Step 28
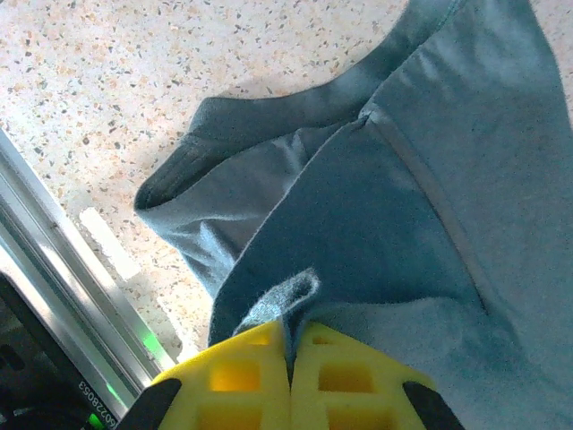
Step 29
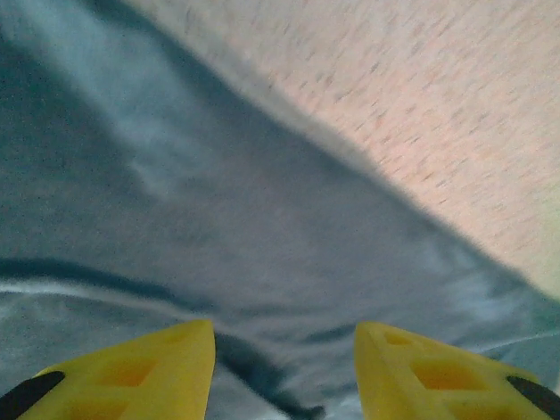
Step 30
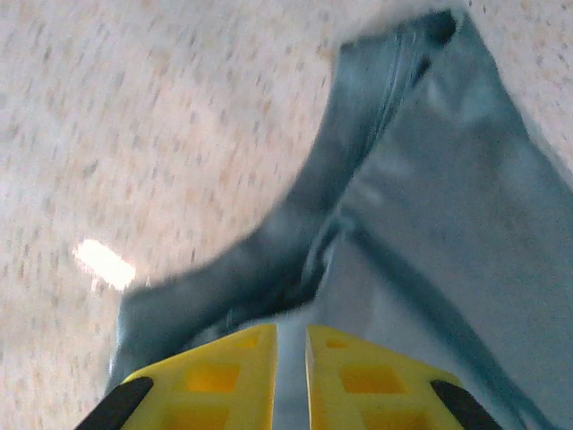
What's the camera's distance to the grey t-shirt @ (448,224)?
17.2 centimetres
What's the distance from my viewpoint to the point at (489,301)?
18.6 centimetres
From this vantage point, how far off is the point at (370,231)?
16.8 centimetres
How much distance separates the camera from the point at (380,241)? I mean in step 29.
21.7 centimetres
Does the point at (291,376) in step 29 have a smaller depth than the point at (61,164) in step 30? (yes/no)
no
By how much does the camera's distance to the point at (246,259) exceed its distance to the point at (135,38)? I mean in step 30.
2.7 centimetres
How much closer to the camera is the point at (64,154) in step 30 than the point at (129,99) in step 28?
3.9 centimetres
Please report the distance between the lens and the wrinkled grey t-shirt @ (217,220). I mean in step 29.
16.3 centimetres
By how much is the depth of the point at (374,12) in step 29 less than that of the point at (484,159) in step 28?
3.8 centimetres
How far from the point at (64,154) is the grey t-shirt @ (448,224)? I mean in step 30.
18.0 centimetres
